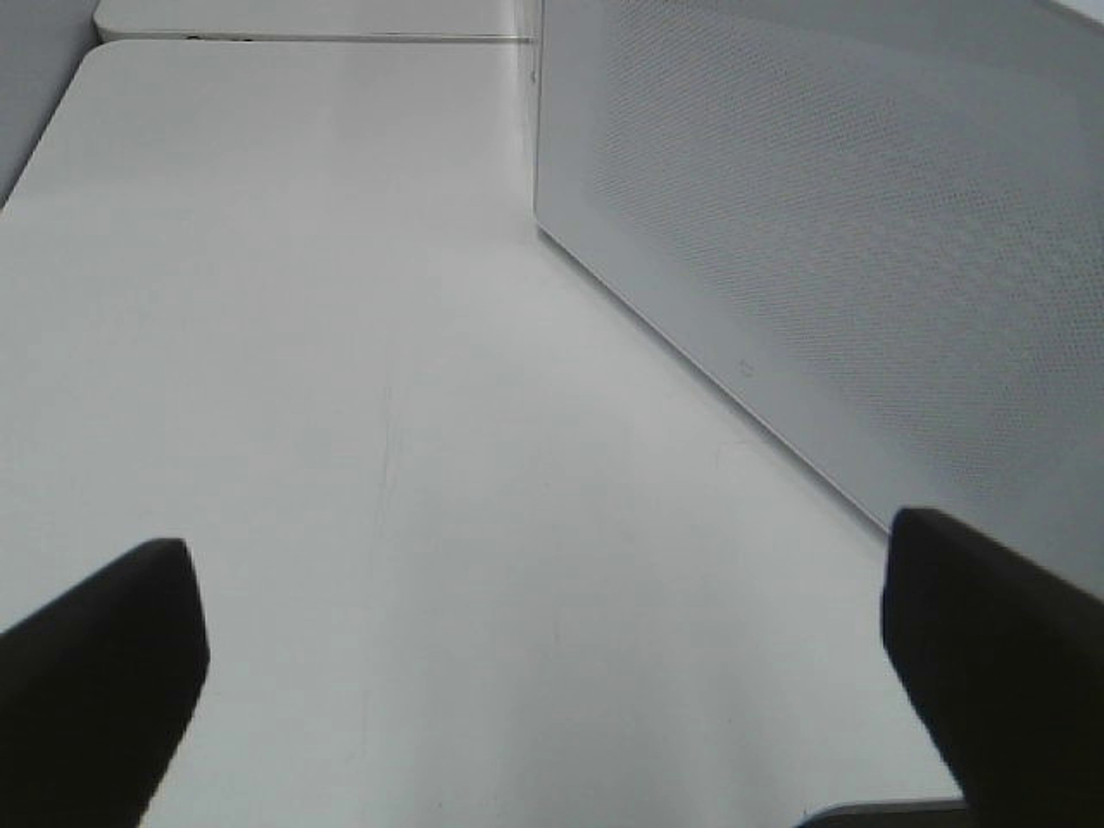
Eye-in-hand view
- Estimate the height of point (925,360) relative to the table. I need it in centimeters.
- approx. 10.0 centimetres
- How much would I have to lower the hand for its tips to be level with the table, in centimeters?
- approx. 24.1 centimetres
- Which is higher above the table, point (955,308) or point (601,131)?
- point (955,308)
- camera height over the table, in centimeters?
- approx. 35.4 centimetres
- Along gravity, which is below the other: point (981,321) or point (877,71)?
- point (981,321)
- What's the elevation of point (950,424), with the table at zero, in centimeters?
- approx. 8.1 centimetres
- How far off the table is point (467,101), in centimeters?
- approx. 0.0 centimetres
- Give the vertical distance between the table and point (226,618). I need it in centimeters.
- approx. 0.0 centimetres
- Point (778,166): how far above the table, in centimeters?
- approx. 13.8 centimetres
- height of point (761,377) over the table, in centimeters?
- approx. 2.6 centimetres
